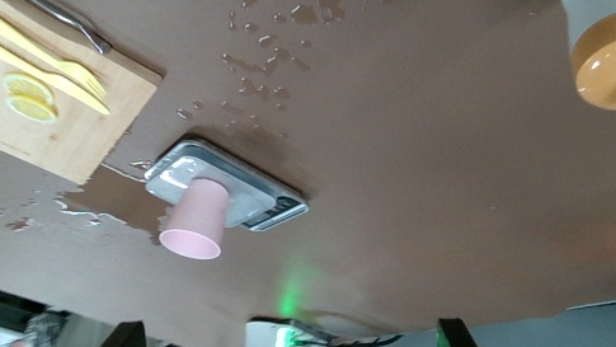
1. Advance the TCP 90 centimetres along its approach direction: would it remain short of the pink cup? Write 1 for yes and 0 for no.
0
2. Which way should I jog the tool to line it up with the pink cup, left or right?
I'd say left.
